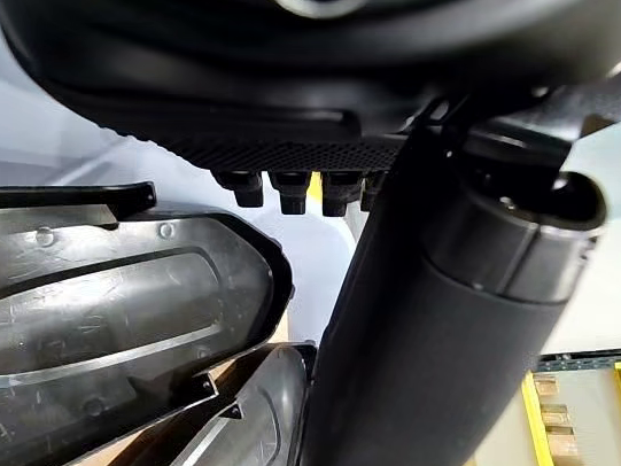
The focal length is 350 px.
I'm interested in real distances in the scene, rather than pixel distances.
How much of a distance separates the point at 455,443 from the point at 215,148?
7.6 cm

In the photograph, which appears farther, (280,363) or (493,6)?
(280,363)

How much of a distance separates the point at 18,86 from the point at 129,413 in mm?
167

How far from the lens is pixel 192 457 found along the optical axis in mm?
193

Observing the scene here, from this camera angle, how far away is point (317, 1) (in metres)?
0.043

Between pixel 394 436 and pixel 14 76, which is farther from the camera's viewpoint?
pixel 14 76

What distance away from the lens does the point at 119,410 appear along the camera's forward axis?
7.10 inches

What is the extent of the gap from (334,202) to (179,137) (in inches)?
3.64

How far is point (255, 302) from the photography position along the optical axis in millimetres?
265

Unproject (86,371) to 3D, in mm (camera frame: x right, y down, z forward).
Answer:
(-110, 68, 173)

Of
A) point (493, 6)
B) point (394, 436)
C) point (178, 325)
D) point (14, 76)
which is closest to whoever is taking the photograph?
point (493, 6)

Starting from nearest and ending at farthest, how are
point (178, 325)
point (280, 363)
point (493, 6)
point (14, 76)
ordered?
1. point (493, 6)
2. point (14, 76)
3. point (178, 325)
4. point (280, 363)

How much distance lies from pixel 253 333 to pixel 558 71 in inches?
9.50

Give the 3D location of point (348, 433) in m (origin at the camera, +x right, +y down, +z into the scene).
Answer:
(0.007, 0.039, 0.067)

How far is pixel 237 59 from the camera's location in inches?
1.94

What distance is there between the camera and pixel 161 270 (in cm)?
21.0

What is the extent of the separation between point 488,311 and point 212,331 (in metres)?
0.207

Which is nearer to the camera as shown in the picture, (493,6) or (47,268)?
(493,6)

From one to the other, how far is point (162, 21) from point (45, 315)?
0.170m

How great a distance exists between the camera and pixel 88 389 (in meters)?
0.172

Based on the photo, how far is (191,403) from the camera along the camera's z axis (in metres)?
0.202

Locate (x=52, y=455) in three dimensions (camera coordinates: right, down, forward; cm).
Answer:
(-11.5, 9.9, 15.6)

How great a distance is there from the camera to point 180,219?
225mm
